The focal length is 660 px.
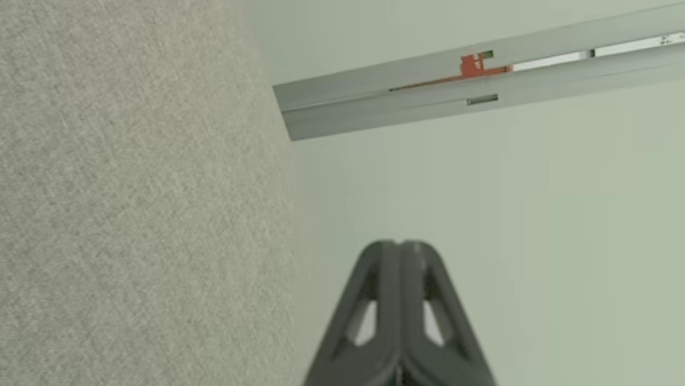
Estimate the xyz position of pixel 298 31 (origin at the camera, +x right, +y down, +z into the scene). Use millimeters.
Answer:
(-47, -179, 733)

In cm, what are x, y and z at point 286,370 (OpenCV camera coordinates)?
(-3.0, 9.8, 35.5)

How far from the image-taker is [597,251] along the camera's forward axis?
2.581 ft

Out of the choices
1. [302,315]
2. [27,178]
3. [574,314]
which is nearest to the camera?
[27,178]

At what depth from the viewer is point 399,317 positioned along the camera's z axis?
0.084m

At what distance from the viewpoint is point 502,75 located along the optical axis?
2.337ft

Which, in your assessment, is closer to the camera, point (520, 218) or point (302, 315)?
point (302, 315)

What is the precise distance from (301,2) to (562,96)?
30.4 centimetres

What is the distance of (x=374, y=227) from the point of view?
2.707 ft

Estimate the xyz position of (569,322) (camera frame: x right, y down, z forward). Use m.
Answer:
(0.302, 0.172, 0.839)

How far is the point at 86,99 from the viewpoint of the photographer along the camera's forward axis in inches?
9.30

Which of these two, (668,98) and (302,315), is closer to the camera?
(302,315)

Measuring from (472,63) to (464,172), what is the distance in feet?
0.434

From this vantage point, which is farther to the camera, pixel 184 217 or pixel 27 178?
pixel 184 217

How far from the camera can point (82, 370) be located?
21.2 centimetres

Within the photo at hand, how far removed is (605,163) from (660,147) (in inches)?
2.40

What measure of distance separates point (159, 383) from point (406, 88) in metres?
0.550

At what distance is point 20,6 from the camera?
0.703 feet

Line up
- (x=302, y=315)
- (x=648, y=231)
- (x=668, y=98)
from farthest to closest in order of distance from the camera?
1. (x=648, y=231)
2. (x=668, y=98)
3. (x=302, y=315)

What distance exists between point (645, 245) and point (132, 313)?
2.277 feet

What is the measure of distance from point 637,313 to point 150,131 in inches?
28.96

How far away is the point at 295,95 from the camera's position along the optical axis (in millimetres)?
772

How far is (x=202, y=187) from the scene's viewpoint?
0.998ft
